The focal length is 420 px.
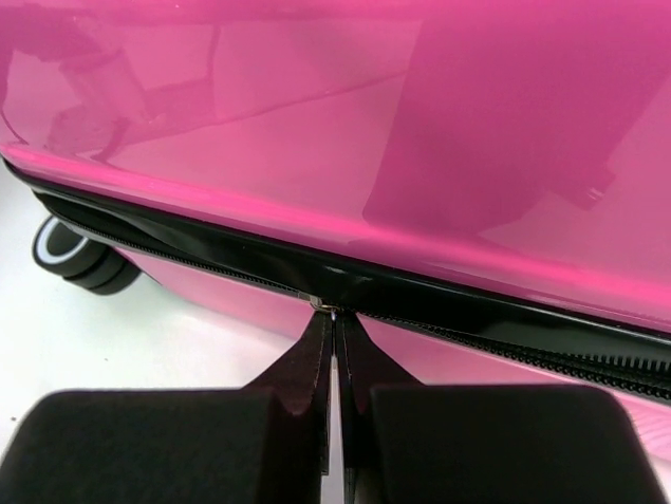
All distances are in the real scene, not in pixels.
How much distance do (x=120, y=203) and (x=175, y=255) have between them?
0.093 ft

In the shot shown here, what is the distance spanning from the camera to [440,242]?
0.358 feet

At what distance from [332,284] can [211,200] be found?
0.048 meters

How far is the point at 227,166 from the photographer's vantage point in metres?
0.125

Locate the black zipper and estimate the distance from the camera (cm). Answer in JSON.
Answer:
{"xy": [525, 353], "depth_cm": 12.0}

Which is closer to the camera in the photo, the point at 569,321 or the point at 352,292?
the point at 569,321

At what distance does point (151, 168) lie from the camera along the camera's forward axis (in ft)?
0.460

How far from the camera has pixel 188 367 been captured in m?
0.258

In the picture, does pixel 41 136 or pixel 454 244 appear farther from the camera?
pixel 41 136

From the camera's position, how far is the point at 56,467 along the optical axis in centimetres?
3.0

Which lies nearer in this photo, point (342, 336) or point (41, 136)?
point (342, 336)

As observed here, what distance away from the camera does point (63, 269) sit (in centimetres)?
27.8

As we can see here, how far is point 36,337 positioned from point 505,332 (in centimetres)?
32.6

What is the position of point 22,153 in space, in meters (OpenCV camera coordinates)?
(-0.123, -0.039, 0.164)

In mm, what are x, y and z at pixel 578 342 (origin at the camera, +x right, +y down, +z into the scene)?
(63, 24, 106)

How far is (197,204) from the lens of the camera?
0.140m

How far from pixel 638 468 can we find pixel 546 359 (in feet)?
0.313

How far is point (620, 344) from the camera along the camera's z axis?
100 millimetres
